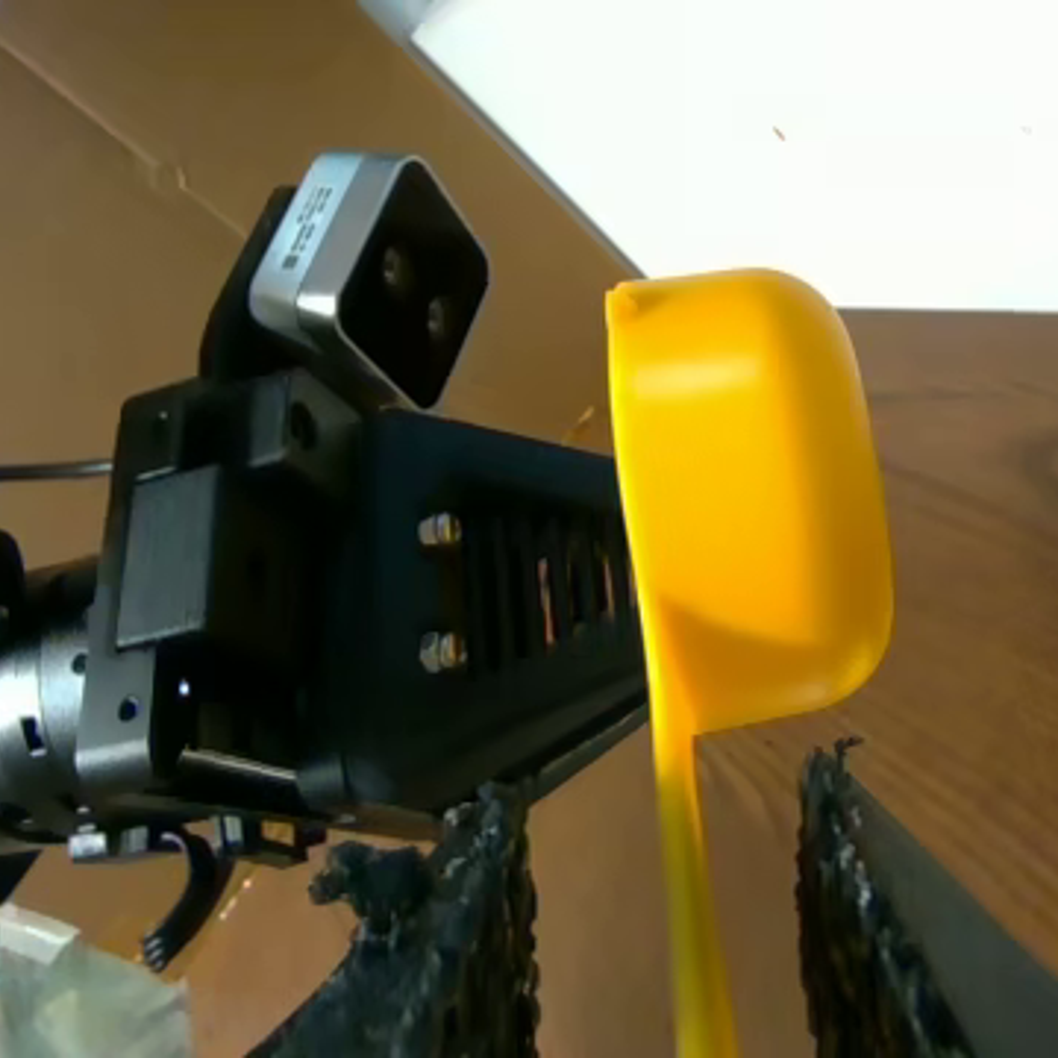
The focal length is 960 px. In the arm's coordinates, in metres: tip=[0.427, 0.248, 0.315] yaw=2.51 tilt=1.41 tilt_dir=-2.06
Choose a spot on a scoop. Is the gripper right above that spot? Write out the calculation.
Scoop: pixel (750, 495)
Going straight down, the gripper lands: below the image
Offset right in the image ≈ 0.025 m
Offset up in the image ≈ 0.033 m
Image right, in the arm's axes = (cos(yaw), sin(yaw)) = (cos(2.51), sin(2.51)) = (-0.807, 0.590)
Image up, in the arm's axes = (-sin(yaw), cos(yaw)) = (-0.590, -0.807)
Move = offset right × image right + offset up × image up = 0.025 × (-0.807, 0.590) + 0.033 × (-0.590, -0.807) = (-0.040, -0.012) m
Target = tip + move = (0.427, 0.248) + (-0.040, -0.012) = (0.387, 0.236) m
Distance to move = √((-0.040)² + (-0.012)²) = 0.042 m
Lined up (within 0.02 m)? 0.042 ≥ 0.02, so no
